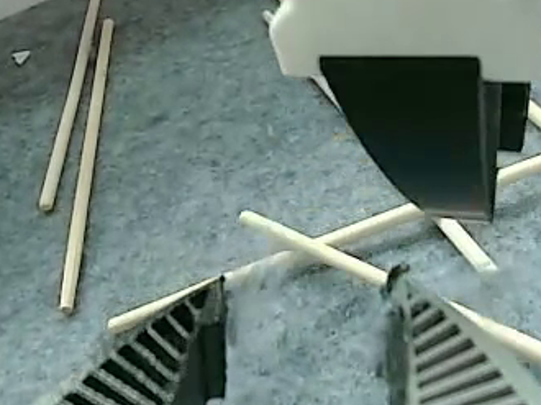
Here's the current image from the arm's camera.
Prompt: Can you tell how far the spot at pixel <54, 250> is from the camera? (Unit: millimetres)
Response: ~291mm

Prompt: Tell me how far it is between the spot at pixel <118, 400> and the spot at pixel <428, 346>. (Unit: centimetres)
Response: ~4.6cm

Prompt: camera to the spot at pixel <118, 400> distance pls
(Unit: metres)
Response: ~0.103m

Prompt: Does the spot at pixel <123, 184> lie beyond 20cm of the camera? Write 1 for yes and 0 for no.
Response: 1

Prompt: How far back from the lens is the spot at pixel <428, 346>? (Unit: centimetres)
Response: ~11.2cm

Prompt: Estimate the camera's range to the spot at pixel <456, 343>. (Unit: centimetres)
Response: ~11.2cm

